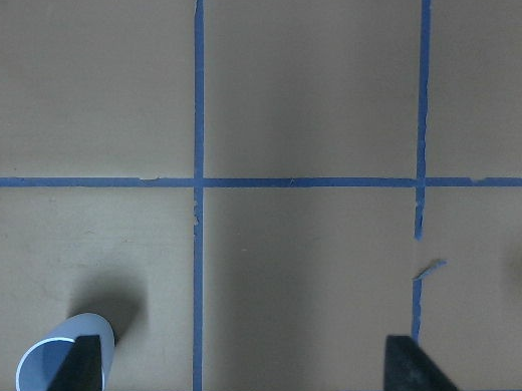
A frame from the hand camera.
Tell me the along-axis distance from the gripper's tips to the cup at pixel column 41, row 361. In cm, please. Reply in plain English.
The approach depth from the fingertips to the cup at pixel column 41, row 361 is about 27.2 cm.
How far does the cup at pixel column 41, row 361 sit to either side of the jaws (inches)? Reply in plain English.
The left/right gap between the gripper fingers and the cup at pixel column 41, row 361 measures 6.7 in to the left.
